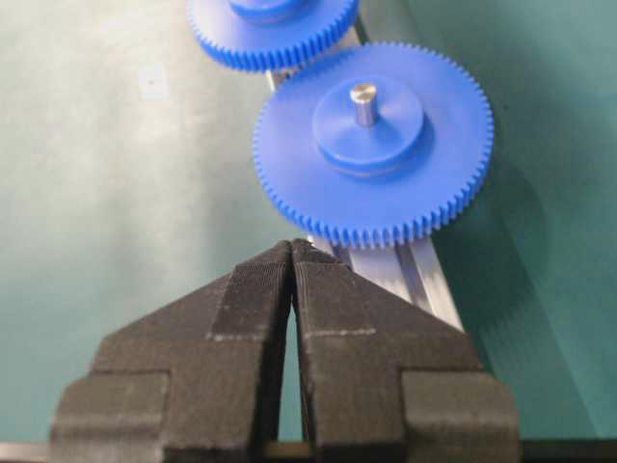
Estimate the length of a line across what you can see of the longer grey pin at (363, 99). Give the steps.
Physical size ≈ 1.9 cm
Edges: (363, 84), (363, 125)
Size in the image = 125 − 84 = 41 px
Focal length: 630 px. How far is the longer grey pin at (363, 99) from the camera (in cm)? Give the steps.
Distance = focal length × physical size / size in the image = 630 × 1.9 / 41 = 29.2 cm
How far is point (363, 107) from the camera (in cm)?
28.8
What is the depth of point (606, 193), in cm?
32.7
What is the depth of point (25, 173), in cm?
41.1
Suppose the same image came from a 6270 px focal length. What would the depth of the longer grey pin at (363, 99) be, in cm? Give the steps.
Distance = focal length × physical size / size in the image = 6270 × 1.9 / 41 = 290.6 cm
